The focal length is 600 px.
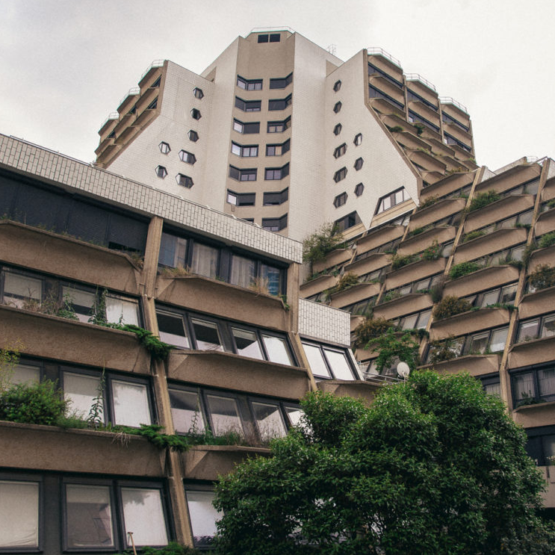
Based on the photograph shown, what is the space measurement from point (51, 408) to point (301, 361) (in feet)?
32.0

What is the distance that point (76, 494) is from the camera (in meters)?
14.1

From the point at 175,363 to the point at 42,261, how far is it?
4.88 metres

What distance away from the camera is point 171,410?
17.3m

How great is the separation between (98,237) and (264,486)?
9706mm

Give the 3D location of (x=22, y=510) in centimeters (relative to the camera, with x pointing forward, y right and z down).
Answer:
(1311, -558, 511)

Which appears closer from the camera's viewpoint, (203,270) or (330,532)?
(330,532)

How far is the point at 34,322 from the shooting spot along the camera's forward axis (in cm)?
1571

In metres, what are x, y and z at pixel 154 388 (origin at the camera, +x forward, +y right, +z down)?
(17.40, -3.59, 3.22)

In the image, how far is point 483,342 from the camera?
35.7 m

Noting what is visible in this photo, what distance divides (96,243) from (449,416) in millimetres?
11714

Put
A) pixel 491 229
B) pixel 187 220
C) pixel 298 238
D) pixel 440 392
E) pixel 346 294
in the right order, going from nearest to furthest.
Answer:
pixel 440 392
pixel 187 220
pixel 491 229
pixel 346 294
pixel 298 238

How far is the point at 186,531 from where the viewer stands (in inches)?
587

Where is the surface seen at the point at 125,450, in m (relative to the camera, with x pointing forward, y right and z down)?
(15.09, -3.83, 4.38)

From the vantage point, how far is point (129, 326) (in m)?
17.5

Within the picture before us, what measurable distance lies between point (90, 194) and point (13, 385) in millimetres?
6854

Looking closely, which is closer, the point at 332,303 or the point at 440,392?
the point at 440,392

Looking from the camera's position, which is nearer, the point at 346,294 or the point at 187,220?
the point at 187,220

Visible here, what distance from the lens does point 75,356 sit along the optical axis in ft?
53.3

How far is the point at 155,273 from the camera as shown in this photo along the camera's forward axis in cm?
1959

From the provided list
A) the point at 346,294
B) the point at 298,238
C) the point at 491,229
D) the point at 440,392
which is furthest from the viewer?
the point at 298,238

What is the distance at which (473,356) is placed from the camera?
34238mm

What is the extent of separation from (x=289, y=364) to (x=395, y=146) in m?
38.7
